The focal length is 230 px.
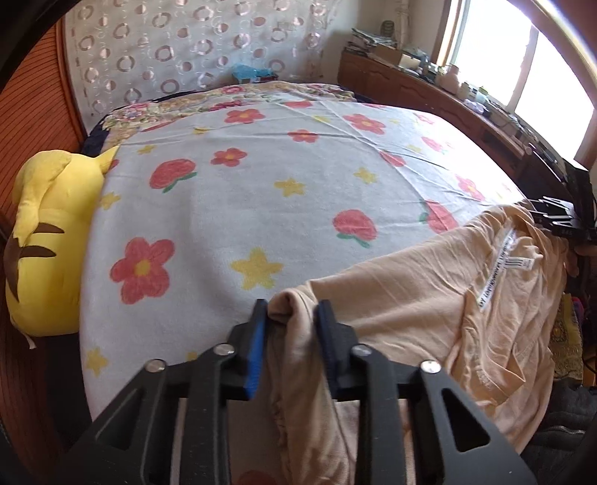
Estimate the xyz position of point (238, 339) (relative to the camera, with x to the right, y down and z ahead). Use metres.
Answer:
(-0.021, 0.034, 0.082)

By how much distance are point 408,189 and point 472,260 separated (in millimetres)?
93

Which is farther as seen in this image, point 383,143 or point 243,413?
point 383,143

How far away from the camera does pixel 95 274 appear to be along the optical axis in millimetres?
123

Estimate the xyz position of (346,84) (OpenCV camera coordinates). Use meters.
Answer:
(0.500, -1.536, 1.691)

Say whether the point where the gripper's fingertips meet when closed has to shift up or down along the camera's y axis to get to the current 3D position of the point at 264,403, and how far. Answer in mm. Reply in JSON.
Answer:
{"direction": "down", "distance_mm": 41}

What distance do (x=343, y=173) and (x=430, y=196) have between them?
9.5cm

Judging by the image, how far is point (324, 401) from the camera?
85mm

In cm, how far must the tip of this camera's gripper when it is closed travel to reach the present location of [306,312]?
2.4

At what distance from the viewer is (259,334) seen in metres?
0.09

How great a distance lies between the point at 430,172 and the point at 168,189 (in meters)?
0.28

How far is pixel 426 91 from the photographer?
1046 mm

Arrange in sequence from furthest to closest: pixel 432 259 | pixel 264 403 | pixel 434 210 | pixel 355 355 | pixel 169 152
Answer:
pixel 169 152
pixel 434 210
pixel 432 259
pixel 264 403
pixel 355 355

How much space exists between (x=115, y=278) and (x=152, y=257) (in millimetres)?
33

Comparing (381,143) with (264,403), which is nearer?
(264,403)

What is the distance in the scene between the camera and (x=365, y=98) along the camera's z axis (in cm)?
108.5

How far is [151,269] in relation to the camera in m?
0.13

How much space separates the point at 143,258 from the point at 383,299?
15.7 cm

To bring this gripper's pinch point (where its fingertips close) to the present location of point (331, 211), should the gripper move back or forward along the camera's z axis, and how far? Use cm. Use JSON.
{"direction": "forward", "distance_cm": 4.1}

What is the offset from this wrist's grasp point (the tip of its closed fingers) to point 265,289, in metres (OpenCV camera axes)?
(-0.015, -0.012, 0.000)

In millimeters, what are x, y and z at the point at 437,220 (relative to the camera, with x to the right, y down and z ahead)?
(133, -27, 180)

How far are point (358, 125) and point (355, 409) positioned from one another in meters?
0.32

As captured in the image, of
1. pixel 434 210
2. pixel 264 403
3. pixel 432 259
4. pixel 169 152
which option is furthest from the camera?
pixel 169 152

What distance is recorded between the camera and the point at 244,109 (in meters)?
0.28

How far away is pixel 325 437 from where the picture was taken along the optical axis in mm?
77

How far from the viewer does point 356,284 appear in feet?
0.41

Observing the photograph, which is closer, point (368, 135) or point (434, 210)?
point (434, 210)
